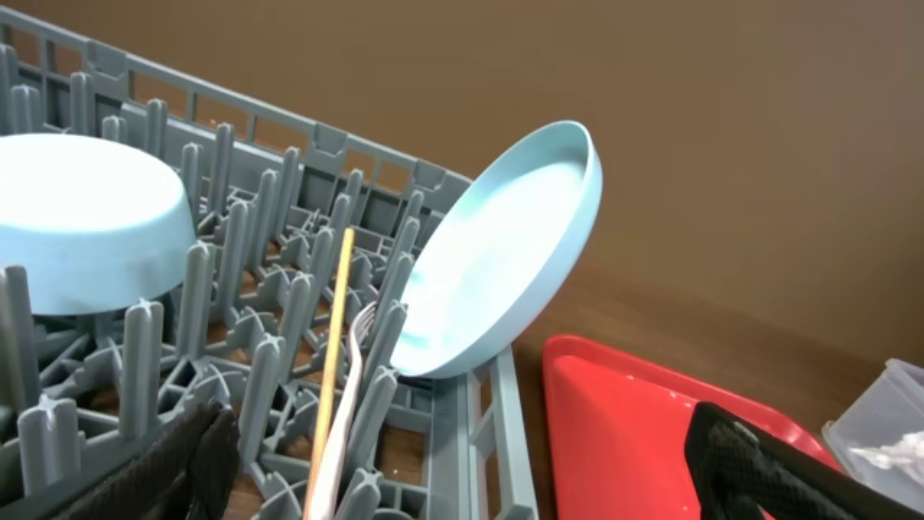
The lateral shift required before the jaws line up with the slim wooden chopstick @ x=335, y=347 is 67 millimetres left.
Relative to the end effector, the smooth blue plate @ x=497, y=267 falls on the right.
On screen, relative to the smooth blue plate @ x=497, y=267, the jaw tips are lower.
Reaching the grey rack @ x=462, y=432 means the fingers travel 0 millimetres right, 113 millimetres down and 107 millimetres forward.
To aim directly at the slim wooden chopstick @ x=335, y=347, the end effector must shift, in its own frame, down.
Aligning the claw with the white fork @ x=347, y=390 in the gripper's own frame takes 60 millimetres left and 97 millimetres down.
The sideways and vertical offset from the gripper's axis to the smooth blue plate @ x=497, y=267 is 24 millimetres right and 72 millimetres down.
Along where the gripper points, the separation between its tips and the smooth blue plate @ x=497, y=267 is 213 millimetres.
